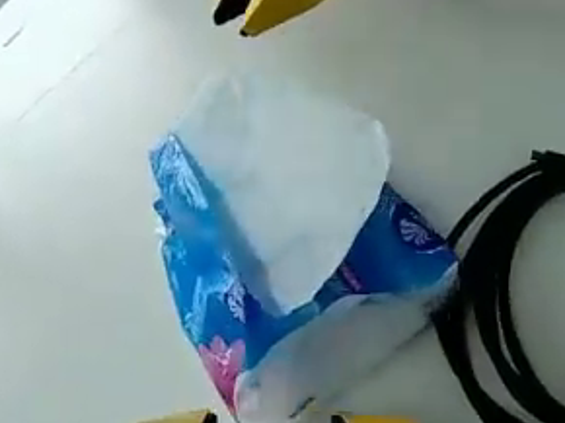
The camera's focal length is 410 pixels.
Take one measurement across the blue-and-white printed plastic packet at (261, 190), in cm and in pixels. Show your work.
Physical size: about 12.9 cm
Edge pixels: (204, 88), (362, 370)
Apparent size = sqrt((362 - 204)^2 + (370 - 88)^2) = 323 px
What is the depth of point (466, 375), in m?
0.137
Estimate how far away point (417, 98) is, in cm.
21.1
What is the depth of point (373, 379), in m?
0.157
